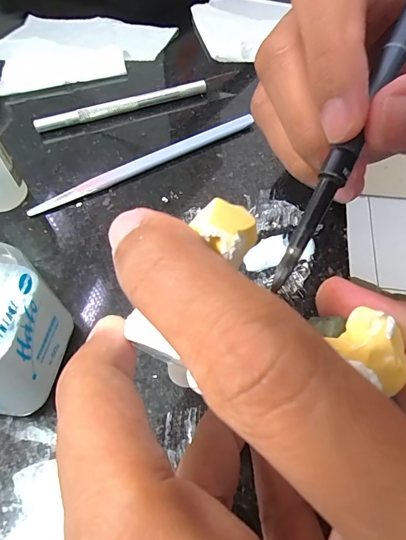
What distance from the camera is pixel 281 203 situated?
17.7cm

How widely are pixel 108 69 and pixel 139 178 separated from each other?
239 millimetres

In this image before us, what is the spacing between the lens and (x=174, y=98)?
0.789 feet

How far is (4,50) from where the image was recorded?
345 millimetres

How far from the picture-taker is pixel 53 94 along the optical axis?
0.880 feet

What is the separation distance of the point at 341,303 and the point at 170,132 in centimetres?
16.5

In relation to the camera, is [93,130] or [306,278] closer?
[306,278]

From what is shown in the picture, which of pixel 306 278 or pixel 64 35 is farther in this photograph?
pixel 64 35

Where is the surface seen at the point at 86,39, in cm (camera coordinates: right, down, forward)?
(-12.1, -24.0, 36.6)

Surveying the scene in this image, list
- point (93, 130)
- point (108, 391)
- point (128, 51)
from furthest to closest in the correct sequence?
point (128, 51) → point (93, 130) → point (108, 391)

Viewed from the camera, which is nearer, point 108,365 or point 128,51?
point 108,365

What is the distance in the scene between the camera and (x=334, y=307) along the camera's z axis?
0.333 ft

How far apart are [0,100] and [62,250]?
0.563ft

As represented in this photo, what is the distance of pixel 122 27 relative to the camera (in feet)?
1.222

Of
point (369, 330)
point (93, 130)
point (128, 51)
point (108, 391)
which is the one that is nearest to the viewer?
point (108, 391)

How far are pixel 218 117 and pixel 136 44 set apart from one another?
0.643 ft

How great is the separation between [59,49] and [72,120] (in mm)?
185

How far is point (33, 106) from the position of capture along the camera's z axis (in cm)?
27.1

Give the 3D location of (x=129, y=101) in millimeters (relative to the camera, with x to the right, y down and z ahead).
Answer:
(-48, -112, 233)

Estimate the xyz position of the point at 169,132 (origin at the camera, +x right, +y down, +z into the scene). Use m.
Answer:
(-0.021, -0.087, 0.222)

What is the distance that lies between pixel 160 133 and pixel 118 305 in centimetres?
12.4

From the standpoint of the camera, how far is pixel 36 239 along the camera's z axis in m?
0.174

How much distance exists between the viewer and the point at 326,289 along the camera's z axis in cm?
10.4
